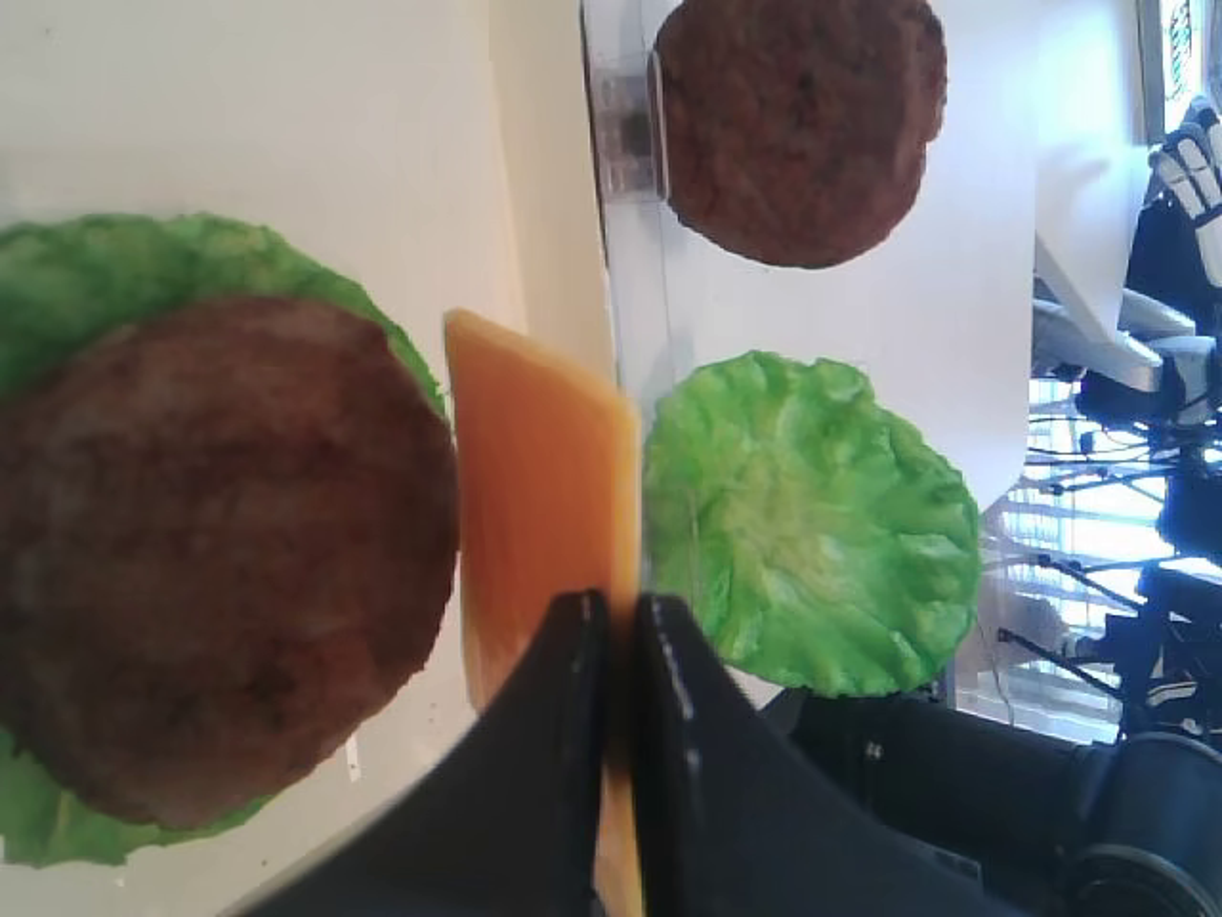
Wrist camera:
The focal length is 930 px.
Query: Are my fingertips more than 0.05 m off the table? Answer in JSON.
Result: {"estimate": true}
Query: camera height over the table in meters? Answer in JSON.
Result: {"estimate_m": 0.187}
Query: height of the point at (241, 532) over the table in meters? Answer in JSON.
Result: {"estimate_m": 0.040}
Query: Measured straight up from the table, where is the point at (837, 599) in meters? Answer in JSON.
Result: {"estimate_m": 0.061}
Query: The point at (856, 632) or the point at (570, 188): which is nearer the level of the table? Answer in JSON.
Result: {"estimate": "point at (570, 188)"}
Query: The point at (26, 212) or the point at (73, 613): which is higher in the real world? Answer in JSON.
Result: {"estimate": "point at (73, 613)"}
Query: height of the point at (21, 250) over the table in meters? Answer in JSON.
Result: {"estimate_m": 0.018}
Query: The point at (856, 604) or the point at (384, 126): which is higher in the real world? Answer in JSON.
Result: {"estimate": "point at (856, 604)"}
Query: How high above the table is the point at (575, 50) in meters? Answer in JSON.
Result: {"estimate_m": 0.022}
